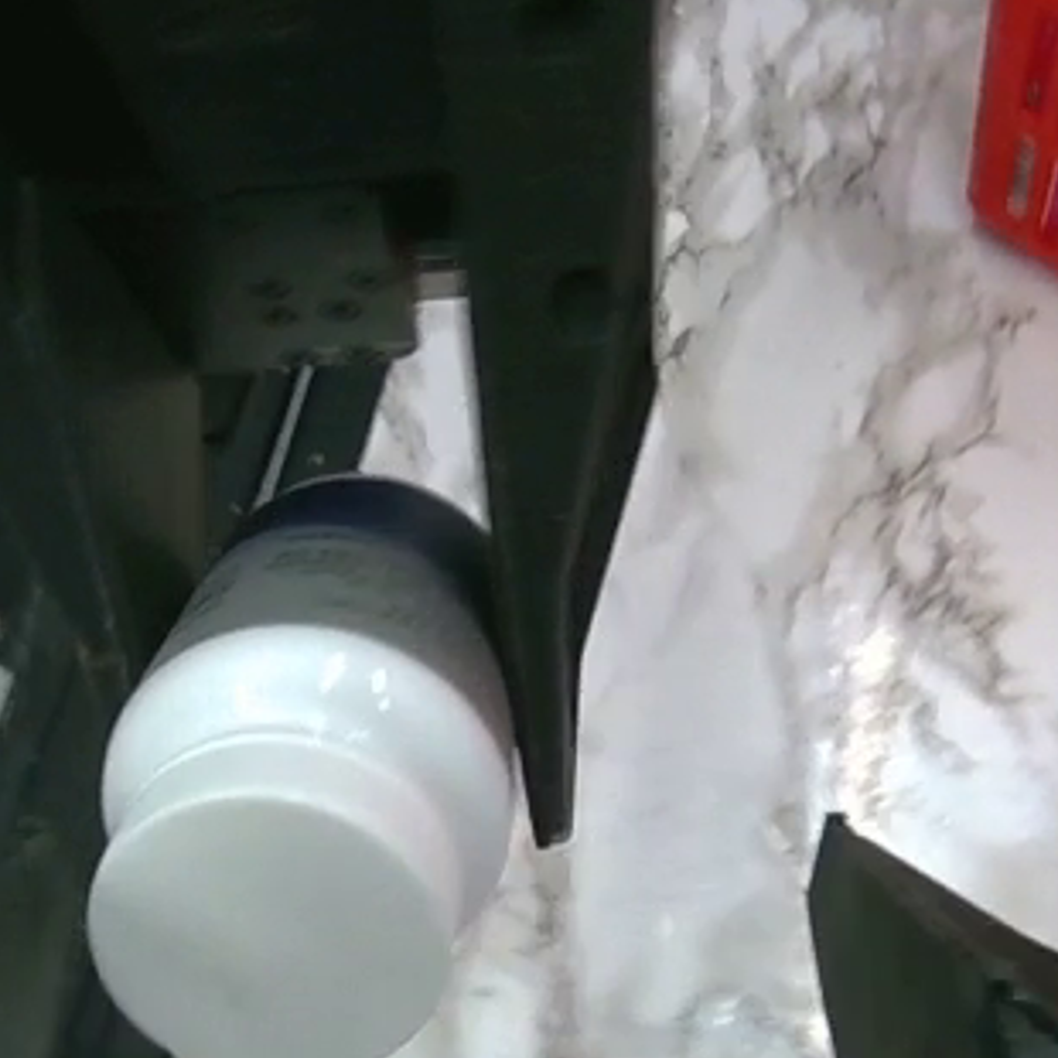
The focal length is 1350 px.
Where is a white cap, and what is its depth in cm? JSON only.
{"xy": [271, 906], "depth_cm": 14.1}
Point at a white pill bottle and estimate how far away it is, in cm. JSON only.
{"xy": [312, 796], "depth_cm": 13.6}
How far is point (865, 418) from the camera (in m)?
0.46
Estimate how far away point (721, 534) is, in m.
0.45
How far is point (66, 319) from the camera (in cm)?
16.3
